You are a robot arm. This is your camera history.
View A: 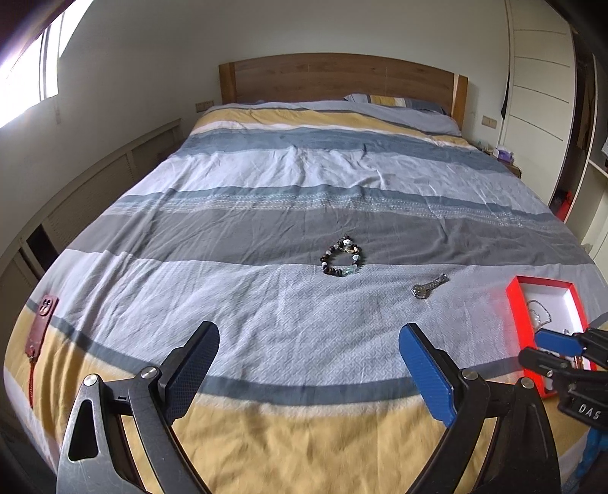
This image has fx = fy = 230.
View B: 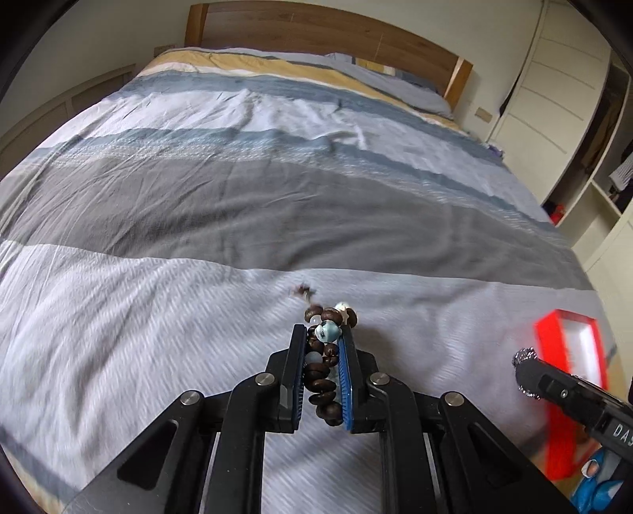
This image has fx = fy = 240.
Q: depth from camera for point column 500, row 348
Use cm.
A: 18.1
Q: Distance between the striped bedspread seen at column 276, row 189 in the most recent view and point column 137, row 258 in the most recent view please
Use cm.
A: 14.7
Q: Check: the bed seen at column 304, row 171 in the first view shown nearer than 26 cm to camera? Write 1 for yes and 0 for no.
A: 0
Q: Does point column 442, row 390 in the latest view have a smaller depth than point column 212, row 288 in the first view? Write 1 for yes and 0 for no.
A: 1
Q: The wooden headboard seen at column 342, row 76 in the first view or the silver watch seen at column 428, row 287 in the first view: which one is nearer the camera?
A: silver watch
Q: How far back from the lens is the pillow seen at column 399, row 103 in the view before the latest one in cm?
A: 126.4
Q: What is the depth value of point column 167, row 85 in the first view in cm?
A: 120.7
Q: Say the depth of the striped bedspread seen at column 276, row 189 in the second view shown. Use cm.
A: 23.4
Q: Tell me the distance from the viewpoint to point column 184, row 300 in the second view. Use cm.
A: 14.1
